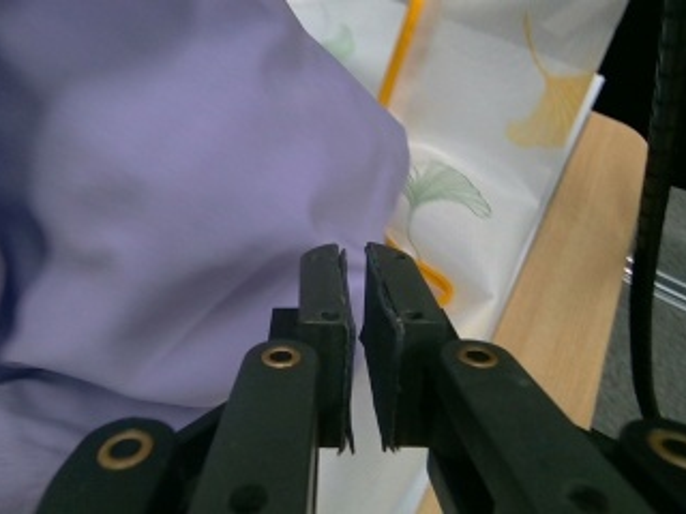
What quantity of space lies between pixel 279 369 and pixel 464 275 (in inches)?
5.86

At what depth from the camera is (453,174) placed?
0.788 ft

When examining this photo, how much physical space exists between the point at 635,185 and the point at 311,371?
30.3cm

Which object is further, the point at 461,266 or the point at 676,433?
the point at 461,266

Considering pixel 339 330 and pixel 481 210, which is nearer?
pixel 339 330

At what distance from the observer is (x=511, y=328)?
8.63 inches

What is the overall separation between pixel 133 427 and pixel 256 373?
0.68 inches

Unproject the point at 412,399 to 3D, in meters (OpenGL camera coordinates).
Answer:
(0.011, -0.023, -0.076)

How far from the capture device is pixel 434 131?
254 millimetres

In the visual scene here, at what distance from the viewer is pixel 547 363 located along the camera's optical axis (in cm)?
21.5

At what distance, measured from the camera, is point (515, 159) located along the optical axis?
0.250 meters

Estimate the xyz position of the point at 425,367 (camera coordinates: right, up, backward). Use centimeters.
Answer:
(1.3, -1.8, -7.5)

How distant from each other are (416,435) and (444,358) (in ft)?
0.055

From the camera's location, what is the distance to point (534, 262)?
0.802ft

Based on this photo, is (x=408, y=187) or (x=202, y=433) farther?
(x=408, y=187)

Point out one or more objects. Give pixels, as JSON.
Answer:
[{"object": "black cable", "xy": [661, 161]}, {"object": "purple cloth", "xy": [148, 191]}]

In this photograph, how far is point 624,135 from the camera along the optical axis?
0.328 metres

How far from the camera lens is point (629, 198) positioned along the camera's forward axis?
11.43 inches
